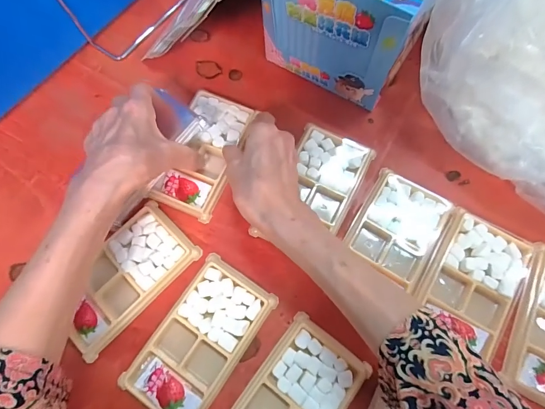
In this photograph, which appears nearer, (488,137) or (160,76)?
(488,137)

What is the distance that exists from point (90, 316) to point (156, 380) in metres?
0.085

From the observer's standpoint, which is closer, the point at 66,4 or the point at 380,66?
the point at 380,66

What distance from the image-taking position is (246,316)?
31.1 cm

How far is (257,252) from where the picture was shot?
1.115ft

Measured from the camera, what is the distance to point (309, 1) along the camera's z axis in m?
0.295

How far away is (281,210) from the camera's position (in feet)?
0.852

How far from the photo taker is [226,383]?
0.308 m

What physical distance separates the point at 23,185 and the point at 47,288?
206 mm

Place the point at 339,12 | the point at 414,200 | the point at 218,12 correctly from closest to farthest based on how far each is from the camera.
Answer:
the point at 339,12
the point at 414,200
the point at 218,12

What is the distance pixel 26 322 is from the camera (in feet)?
0.718

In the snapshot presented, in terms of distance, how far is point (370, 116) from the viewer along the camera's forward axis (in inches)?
14.91

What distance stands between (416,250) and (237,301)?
178 millimetres

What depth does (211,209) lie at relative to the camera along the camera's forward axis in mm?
350

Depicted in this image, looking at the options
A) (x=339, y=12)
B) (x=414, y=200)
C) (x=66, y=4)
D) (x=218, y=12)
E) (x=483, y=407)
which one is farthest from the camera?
(x=218, y=12)

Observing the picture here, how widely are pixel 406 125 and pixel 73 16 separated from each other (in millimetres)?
395

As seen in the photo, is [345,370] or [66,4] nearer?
[345,370]

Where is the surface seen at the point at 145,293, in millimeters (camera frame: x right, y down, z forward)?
(-118, 82, 321)

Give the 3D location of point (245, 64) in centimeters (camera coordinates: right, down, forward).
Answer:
(-3.2, -16.9, 40.7)

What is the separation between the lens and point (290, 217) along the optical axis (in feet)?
0.841

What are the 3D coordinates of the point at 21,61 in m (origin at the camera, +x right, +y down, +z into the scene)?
(-0.292, -0.168, 0.400)

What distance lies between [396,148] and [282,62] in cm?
16.3

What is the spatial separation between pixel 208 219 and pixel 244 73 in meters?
0.183
